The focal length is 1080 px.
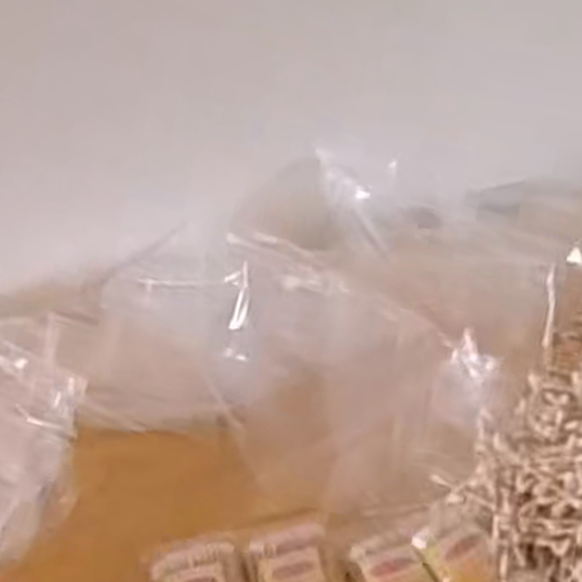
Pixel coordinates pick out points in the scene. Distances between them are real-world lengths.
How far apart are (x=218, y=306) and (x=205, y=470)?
141 millimetres

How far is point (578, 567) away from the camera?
69.1cm

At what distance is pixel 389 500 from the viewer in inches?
30.02

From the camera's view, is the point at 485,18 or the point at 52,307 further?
the point at 485,18

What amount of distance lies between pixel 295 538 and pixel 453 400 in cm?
14.9

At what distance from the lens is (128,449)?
2.662 feet

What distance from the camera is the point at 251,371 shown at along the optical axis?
33.32 inches

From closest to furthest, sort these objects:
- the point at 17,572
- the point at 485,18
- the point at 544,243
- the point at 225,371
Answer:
the point at 17,572 < the point at 225,371 < the point at 544,243 < the point at 485,18

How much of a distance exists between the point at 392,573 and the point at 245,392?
0.194 m

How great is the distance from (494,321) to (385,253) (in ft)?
0.369

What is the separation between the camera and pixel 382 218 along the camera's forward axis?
3.138 feet

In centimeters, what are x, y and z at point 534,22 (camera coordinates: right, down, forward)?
(28.2, -31.2, 124.6)

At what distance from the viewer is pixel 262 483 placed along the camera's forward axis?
0.785 meters

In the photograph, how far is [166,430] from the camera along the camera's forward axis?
2.699 ft

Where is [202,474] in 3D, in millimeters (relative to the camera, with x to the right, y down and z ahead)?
(-64, 135, 796)

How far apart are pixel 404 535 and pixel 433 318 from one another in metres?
0.206

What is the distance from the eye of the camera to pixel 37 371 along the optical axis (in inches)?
31.75

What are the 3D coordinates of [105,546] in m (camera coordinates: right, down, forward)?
(-0.128, 0.176, 0.753)

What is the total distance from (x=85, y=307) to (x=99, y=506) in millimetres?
197

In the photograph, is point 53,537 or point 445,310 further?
point 445,310

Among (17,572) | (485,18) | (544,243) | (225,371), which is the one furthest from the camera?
(485,18)

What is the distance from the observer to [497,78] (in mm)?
1239

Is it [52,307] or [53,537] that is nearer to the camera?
[53,537]
